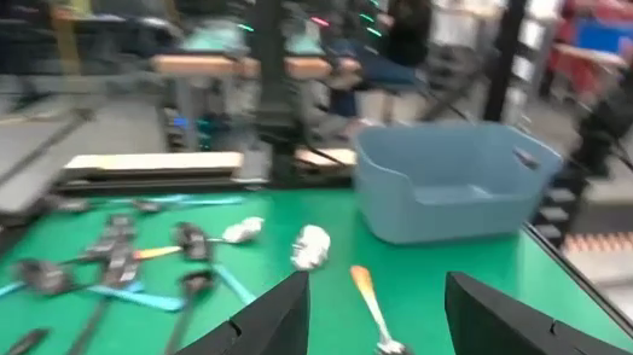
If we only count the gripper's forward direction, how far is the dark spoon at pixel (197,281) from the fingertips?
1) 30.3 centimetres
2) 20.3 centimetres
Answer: 1
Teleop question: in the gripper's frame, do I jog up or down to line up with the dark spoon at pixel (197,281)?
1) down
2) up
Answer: 1
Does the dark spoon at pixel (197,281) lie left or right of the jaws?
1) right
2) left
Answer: 2
